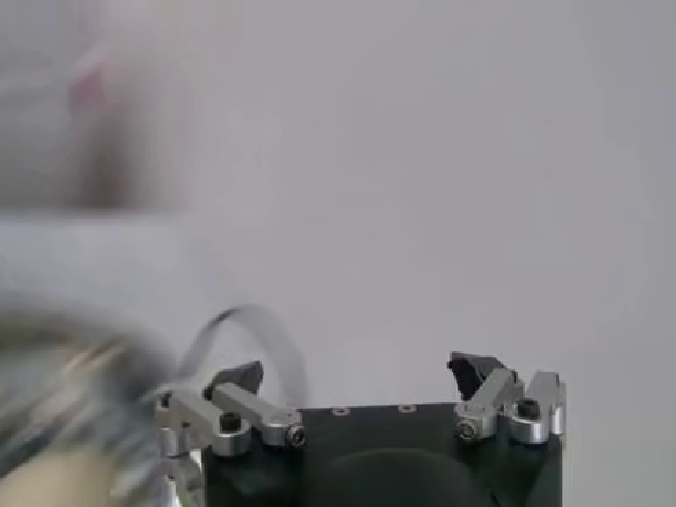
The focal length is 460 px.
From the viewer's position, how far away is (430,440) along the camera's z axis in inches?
5.82

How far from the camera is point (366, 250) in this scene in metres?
0.441

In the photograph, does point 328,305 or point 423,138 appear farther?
point 328,305

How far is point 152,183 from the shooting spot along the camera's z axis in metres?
0.731

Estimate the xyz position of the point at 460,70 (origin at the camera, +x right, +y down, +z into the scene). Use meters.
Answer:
(0.100, -0.148, 0.372)

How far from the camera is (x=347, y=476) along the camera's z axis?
0.432 ft

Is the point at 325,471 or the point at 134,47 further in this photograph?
the point at 134,47

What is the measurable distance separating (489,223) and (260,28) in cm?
36.5

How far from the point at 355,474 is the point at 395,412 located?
0.035m

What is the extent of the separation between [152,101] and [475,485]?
0.744 meters

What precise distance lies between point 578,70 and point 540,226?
4.36 inches

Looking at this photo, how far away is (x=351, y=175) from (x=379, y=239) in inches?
2.75

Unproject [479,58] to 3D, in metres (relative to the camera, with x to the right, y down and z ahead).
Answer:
(0.112, -0.154, 0.362)

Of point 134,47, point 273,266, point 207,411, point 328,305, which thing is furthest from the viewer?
point 134,47

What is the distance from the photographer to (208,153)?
62.7 cm

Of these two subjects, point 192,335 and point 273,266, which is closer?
point 273,266

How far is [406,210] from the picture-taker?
407mm

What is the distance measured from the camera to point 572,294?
329 mm

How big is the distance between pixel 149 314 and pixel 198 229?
0.452 feet

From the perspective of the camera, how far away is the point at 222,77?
0.600m

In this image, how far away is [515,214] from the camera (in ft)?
1.150

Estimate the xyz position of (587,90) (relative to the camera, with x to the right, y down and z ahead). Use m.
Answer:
(0.173, -0.113, 0.315)

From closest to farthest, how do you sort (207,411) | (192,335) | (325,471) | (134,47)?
(325,471)
(207,411)
(192,335)
(134,47)
